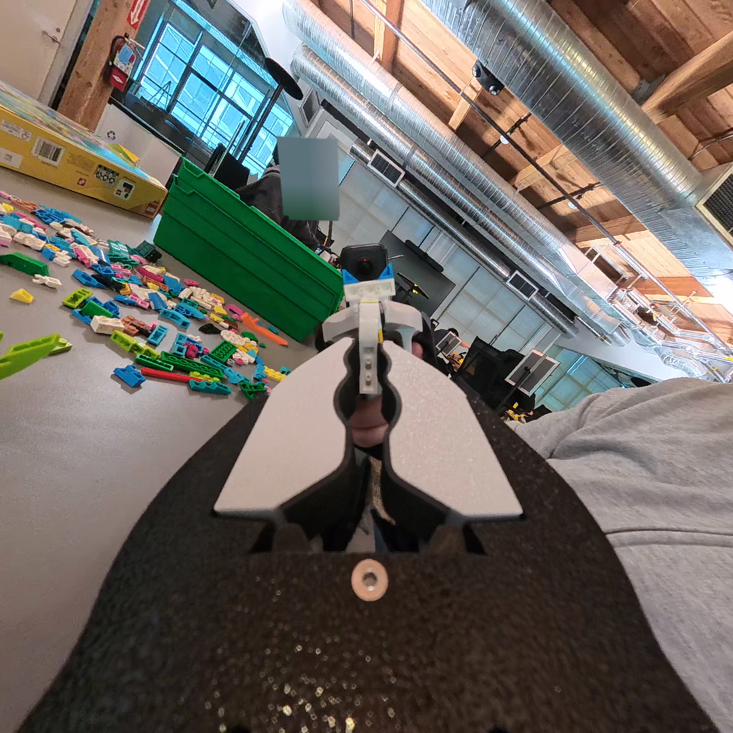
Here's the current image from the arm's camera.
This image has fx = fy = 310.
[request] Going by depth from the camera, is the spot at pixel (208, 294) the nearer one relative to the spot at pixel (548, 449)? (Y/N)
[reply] N.
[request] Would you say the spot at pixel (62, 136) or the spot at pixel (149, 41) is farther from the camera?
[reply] spot at pixel (149, 41)
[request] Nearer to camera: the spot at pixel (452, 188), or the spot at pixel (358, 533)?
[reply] spot at pixel (358, 533)
